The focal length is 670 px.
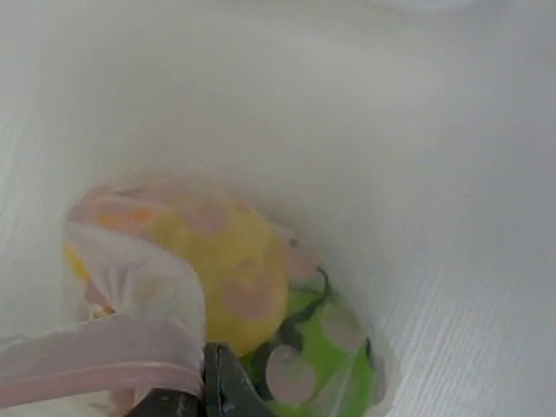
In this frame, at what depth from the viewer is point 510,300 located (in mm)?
390

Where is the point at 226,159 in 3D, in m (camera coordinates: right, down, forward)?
(-0.031, -0.029, 0.404)

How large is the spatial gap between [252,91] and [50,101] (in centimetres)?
12.7

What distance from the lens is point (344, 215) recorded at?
15.68 inches

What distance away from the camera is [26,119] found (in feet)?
1.352

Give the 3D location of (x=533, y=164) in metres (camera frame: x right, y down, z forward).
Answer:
(0.144, -0.024, 0.395)

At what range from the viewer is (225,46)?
1.340 ft

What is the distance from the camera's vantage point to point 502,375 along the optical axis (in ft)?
1.271

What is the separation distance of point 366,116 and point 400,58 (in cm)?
3.9

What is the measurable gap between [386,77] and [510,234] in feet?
0.377

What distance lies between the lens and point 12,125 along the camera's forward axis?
412 mm

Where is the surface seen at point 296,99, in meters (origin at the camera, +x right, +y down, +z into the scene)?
(0.010, -0.064, 0.404)

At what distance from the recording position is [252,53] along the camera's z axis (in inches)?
16.03

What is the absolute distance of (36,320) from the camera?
0.403 metres

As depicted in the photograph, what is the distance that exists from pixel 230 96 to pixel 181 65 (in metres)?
0.036

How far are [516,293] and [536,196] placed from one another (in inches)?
2.22

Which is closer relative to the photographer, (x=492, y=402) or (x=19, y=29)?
(x=492, y=402)

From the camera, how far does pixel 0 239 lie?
1.338 feet

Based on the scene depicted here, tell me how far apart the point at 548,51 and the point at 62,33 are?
28.9cm
